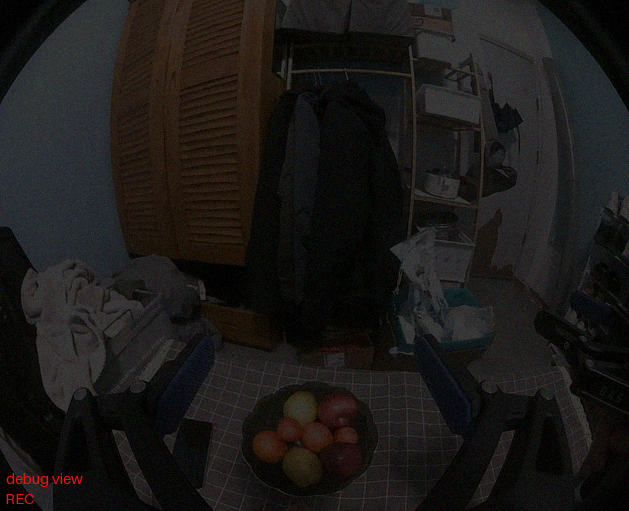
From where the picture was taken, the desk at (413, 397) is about forty-three centimetres away.
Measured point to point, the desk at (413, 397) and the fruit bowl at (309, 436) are twenty-four centimetres apart.
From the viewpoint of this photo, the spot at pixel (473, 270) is one hundred sixty-four centimetres away.
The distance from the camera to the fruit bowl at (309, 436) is thirty-four centimetres.
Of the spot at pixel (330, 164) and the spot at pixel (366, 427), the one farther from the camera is the spot at pixel (330, 164).
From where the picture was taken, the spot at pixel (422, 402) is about forty-two centimetres away.
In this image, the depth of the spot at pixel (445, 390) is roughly seven centimetres.
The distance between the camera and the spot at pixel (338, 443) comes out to thirty-one centimetres.
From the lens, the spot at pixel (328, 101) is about fifty-eight centimetres away.
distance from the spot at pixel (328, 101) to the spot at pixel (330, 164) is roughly twenty-one centimetres
